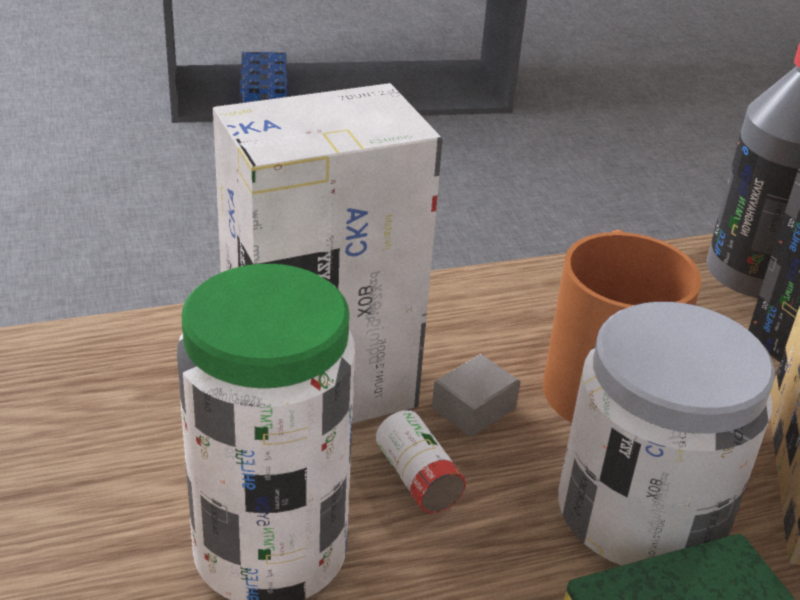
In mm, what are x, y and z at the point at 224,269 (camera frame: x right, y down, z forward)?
(-91, -16, 565)

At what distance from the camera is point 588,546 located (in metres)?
0.523

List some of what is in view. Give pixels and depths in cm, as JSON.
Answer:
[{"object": "battery", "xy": [420, 461], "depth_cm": 53.7}]

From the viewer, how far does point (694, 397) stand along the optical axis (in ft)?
1.519

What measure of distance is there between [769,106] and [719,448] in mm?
276

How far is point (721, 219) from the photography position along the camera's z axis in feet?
2.336

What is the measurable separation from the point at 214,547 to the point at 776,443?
0.310m

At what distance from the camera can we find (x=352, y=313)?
1.791 ft

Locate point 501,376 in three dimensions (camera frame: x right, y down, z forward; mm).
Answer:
(56, 42, 597)

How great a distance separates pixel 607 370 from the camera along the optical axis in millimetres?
477

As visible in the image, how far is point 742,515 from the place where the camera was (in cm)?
55.4

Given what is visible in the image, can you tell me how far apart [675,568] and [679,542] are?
0.054ft

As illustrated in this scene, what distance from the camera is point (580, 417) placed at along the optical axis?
1.653 feet

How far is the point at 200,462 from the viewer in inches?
17.55

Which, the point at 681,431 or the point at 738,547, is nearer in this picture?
the point at 681,431

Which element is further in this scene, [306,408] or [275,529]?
[275,529]

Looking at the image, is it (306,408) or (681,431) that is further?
(681,431)
